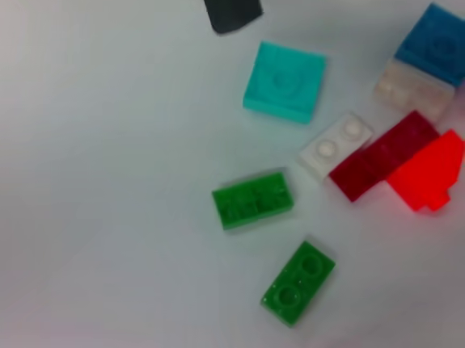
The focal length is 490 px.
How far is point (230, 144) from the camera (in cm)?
22.7
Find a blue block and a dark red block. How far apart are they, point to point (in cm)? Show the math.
Blue block: pixel (285, 79), depth ≈ 22.8 cm
Dark red block: pixel (370, 165), depth ≈ 21.2 cm
Offset in the image plane ≈ 5.2 cm
Depth offset = 22.8 − 21.2 = 1.6 cm
Straight-line distance = √(offset in the image plane² + depth offset²) = √(5.2² + 1.6²) = 5.4 cm
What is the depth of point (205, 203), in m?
0.218
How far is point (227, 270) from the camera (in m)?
0.209
